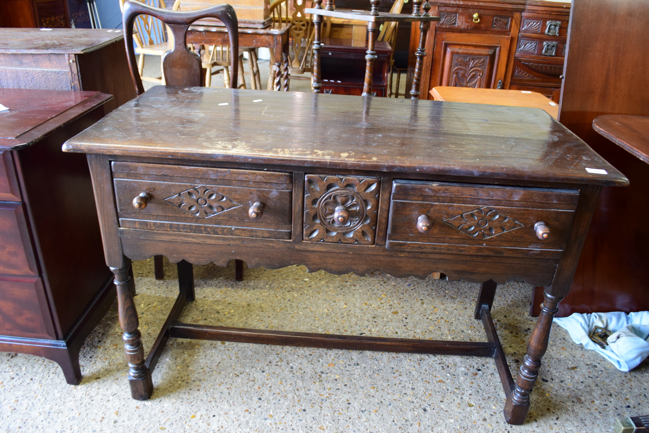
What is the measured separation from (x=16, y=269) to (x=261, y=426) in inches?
36.2

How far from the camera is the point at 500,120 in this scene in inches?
61.3

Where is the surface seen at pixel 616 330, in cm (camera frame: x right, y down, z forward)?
(122, 47, 194)

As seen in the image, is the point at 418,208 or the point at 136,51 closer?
the point at 418,208

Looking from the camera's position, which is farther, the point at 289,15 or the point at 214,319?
the point at 289,15

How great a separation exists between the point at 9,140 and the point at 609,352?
2.18 metres

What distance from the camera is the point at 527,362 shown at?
56.9 inches

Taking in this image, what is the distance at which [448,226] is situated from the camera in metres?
1.25

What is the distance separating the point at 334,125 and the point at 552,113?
1505mm

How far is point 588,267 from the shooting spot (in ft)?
6.50

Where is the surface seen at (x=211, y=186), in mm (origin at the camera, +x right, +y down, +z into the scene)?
(-303, -79, 1243)

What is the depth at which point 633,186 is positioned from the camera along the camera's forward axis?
1.88 metres

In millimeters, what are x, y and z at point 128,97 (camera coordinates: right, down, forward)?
(-980, -594, 2322)

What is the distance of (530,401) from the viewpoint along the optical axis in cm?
164

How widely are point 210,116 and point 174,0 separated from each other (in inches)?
259

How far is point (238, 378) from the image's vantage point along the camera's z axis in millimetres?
1670

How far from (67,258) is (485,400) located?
5.05 feet

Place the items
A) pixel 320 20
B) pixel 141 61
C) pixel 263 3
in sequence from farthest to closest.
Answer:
pixel 141 61 > pixel 263 3 > pixel 320 20

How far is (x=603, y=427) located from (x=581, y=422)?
0.23ft

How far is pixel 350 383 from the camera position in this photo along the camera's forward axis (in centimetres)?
167

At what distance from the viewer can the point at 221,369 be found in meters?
1.71

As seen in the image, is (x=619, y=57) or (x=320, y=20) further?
(x=320, y=20)

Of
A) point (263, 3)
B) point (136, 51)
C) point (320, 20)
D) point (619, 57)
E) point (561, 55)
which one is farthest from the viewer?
point (136, 51)
